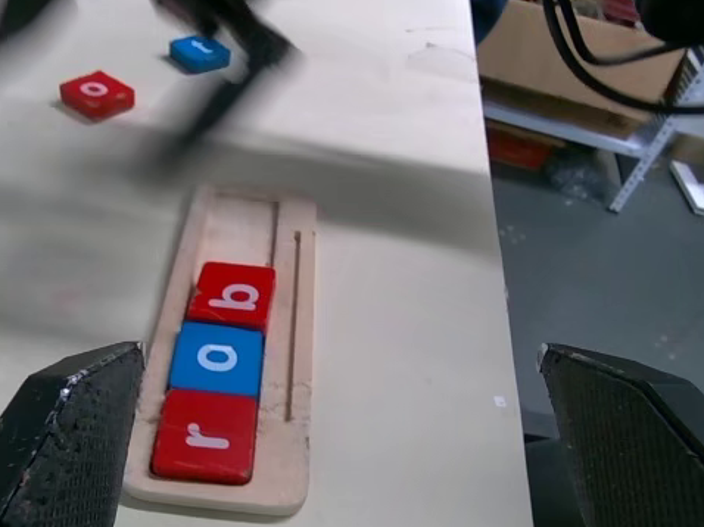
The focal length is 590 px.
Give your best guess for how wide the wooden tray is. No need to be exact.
approximately 6cm
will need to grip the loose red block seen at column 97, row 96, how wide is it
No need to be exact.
approximately 4cm
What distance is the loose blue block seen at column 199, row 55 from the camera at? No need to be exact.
approximately 37cm
